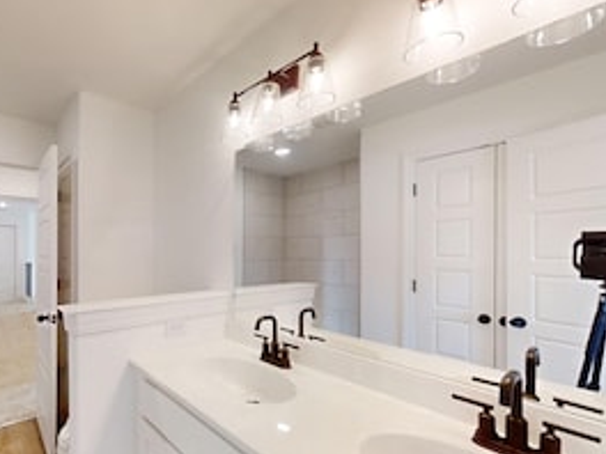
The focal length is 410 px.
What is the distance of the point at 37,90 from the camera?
2154 millimetres

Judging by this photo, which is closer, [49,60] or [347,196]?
[347,196]

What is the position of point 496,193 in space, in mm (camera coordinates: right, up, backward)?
(447, 79, -1222)

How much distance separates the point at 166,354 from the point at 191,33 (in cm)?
144

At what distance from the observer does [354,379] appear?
1373 millimetres

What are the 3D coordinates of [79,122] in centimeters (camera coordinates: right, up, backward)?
(-139, 63, -220)

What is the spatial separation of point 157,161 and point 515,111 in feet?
6.59

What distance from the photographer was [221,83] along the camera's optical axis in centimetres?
207

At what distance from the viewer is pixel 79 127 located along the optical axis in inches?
86.5

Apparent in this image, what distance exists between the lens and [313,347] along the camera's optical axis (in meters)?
1.53

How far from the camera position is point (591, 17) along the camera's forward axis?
1.08 m

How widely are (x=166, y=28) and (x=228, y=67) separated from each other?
365mm

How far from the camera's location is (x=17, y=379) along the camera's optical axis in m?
3.18

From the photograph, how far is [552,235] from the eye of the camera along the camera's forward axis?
113cm

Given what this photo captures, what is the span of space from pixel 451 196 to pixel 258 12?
112cm

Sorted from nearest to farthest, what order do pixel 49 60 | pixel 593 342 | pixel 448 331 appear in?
pixel 593 342, pixel 448 331, pixel 49 60

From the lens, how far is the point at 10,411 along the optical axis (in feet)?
8.44

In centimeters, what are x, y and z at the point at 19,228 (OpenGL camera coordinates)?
(-492, -1, -585)

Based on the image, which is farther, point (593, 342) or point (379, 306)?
point (379, 306)

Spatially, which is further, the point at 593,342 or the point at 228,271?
the point at 228,271

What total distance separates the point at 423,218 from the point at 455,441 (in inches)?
23.6

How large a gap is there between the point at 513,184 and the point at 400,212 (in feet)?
0.97

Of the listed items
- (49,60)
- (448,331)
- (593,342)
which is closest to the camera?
(593,342)
